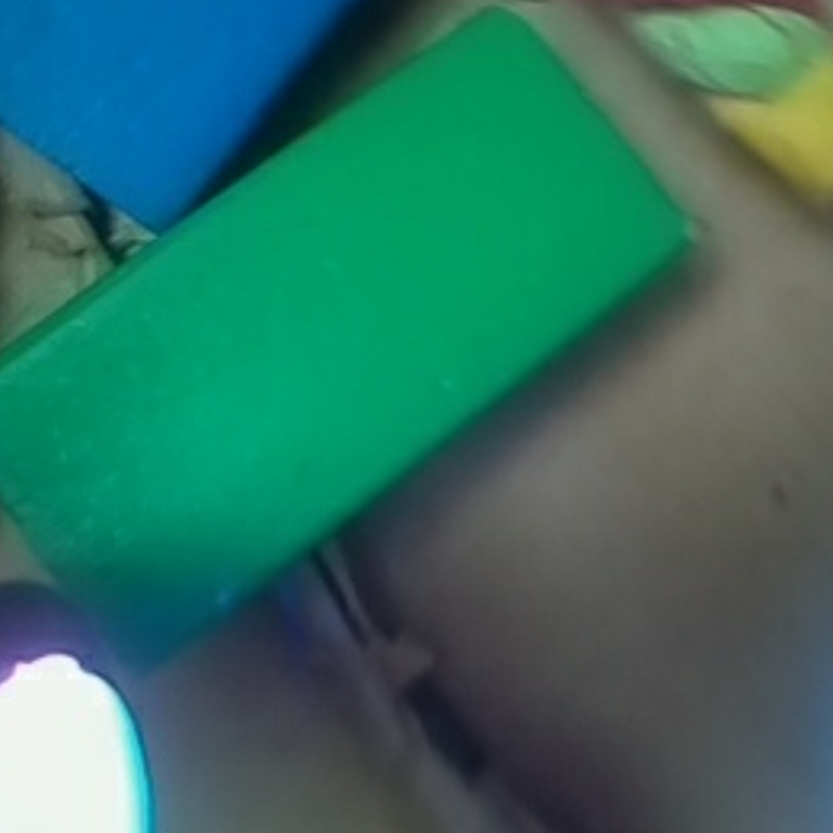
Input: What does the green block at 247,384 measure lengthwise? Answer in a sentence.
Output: Based on the photo, the length of the green block at 247,384 is estimated at 65 mm.
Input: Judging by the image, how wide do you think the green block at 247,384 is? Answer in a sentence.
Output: The real width of the green block at 247,384 is roughly 30 mm.
